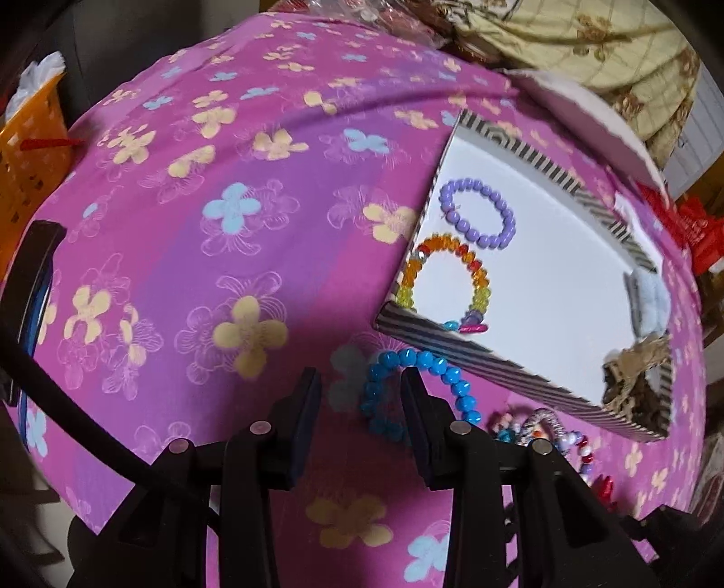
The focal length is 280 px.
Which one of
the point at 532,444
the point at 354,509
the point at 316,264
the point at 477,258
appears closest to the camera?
the point at 532,444

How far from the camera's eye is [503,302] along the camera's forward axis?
0.172m

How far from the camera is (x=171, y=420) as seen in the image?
4.30 inches

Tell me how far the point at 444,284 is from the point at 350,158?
0.401 ft

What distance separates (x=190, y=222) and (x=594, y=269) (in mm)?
362

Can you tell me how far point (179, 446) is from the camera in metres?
0.068

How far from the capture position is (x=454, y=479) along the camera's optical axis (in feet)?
0.206

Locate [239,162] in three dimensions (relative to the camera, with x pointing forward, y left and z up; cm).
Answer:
(17.5, 9.2, 10.6)

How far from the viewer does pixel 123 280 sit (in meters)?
0.128

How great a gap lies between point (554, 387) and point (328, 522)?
5.31 inches

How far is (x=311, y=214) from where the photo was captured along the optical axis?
17.0cm

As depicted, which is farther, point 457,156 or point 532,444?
point 457,156

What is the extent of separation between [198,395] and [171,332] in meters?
0.039

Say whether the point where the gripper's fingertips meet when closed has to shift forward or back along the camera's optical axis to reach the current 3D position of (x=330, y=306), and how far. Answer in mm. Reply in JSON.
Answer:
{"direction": "forward", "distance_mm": 19}

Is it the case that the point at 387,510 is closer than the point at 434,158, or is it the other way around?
the point at 387,510

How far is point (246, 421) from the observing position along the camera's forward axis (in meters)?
0.119

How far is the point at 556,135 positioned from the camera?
0.349 m

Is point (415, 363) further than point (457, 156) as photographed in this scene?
No

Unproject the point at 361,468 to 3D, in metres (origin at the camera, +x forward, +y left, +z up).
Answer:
(0.121, 0.000, -0.082)

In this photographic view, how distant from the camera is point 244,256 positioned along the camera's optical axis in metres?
0.151

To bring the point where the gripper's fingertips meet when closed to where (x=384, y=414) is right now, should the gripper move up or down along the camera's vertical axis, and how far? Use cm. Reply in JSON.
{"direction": "down", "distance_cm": 2.1}

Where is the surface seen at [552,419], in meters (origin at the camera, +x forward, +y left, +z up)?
(0.129, -0.115, -0.071)

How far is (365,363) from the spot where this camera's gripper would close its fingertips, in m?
0.012

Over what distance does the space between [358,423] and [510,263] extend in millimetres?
154

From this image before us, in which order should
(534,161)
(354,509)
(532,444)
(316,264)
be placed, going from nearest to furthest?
1. (532,444)
2. (354,509)
3. (316,264)
4. (534,161)

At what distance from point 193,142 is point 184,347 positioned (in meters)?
0.167

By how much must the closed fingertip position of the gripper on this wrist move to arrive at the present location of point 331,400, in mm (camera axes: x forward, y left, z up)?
(1, 15, -13)
